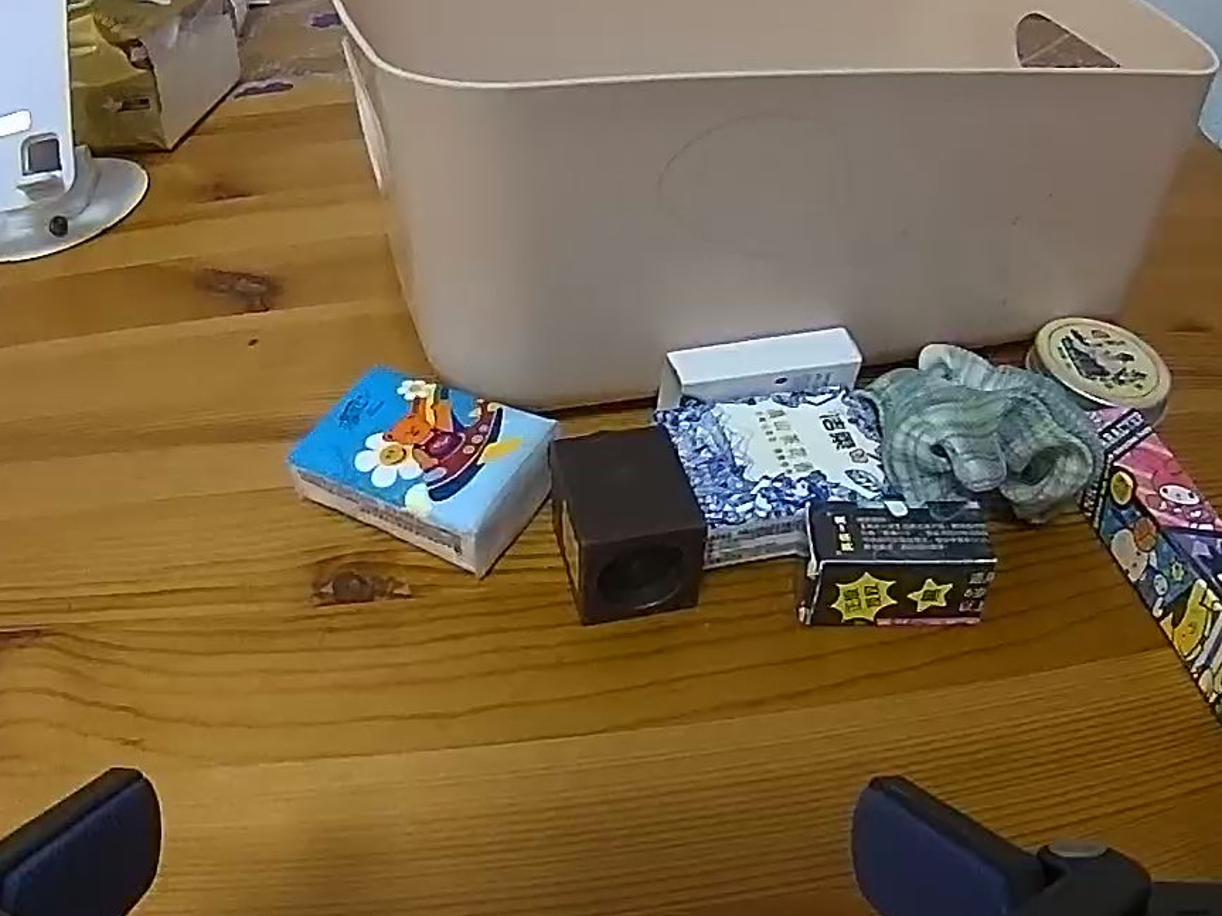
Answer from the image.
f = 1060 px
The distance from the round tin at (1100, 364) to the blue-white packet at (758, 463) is 5.6 inches.
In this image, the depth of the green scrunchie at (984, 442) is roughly 10.2 inches.
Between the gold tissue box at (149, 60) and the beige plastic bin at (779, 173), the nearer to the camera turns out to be the beige plastic bin.
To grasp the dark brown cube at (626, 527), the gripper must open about 1.4 inches.
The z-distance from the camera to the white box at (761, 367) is 11.9 inches.
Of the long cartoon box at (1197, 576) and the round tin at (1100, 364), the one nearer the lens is the long cartoon box.
